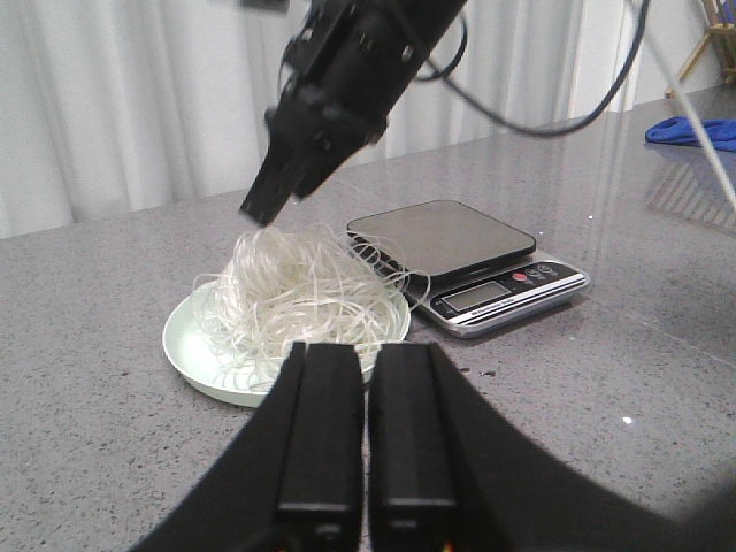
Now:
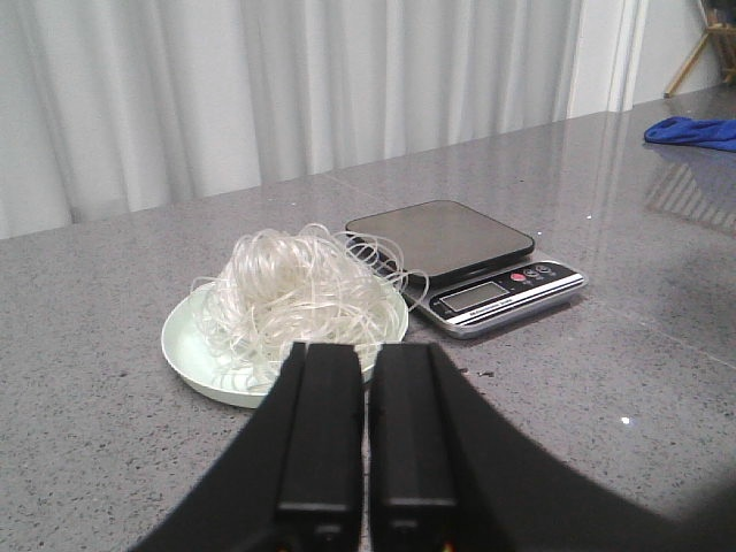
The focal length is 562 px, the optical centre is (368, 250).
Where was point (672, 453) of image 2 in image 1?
[674, 453]
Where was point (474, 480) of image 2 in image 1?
on the gripper
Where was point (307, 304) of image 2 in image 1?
[309, 300]
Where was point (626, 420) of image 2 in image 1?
[628, 420]
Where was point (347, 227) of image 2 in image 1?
[349, 226]
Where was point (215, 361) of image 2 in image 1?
[217, 360]
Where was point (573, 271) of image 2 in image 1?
[575, 271]
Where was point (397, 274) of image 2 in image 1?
[398, 273]
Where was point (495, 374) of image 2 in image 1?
[496, 373]
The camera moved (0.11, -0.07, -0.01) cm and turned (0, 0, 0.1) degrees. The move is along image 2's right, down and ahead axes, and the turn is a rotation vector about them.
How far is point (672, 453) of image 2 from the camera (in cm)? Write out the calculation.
In image 1: (674, 453)
Lens distortion: small
With the camera's turn undone = (674, 453) rotated by (0, 0, -0.1) degrees = (674, 452)
Shift in x = 674 − 672 = 2 px, too small to triangulate
Estimated depth ≈ 32.4 cm
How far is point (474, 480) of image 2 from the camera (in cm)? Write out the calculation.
In image 1: it moves with the camera, so can't triangulate
Estimated depth ≈ 7.0 cm
